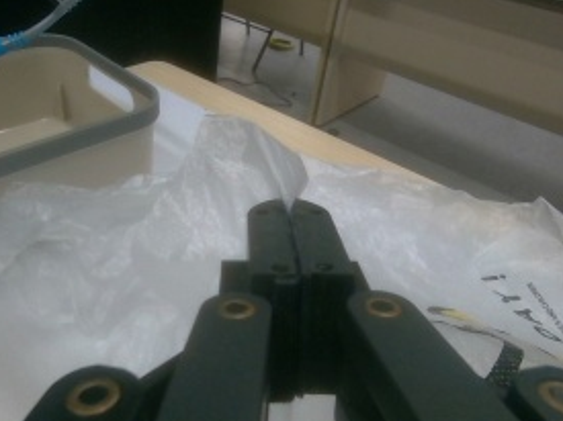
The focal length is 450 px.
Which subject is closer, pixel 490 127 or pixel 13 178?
pixel 13 178

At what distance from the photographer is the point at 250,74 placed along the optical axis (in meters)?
2.323

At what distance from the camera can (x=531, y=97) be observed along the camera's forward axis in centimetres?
143.5

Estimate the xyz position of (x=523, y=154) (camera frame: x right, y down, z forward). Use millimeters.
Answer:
(1059, -249, 2044)

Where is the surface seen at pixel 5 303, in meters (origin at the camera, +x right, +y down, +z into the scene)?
(-0.182, 0.061, 0.278)

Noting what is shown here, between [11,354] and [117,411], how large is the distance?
10.05 inches

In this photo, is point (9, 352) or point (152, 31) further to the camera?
point (152, 31)

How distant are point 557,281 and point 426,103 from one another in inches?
86.54

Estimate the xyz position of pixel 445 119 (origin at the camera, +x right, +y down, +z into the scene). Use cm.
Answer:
(78.6, -44.1, 221.5)

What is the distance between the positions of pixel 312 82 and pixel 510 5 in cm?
111.4

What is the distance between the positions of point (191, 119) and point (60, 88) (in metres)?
0.141

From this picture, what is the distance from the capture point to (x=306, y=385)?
3.24 inches

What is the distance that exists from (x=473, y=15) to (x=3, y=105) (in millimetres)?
1407

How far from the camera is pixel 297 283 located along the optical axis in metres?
0.081

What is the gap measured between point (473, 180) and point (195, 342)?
1.924 meters

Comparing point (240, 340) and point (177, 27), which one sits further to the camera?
point (177, 27)

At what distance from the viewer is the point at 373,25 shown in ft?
5.274

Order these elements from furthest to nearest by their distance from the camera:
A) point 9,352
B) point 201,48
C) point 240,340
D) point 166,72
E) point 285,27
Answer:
point 285,27 → point 201,48 → point 166,72 → point 9,352 → point 240,340

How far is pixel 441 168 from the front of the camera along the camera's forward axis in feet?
6.097

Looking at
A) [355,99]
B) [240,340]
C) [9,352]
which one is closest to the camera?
[240,340]

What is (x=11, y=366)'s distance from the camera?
0.247m

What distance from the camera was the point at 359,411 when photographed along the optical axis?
7.0cm

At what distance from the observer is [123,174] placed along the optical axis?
351 millimetres
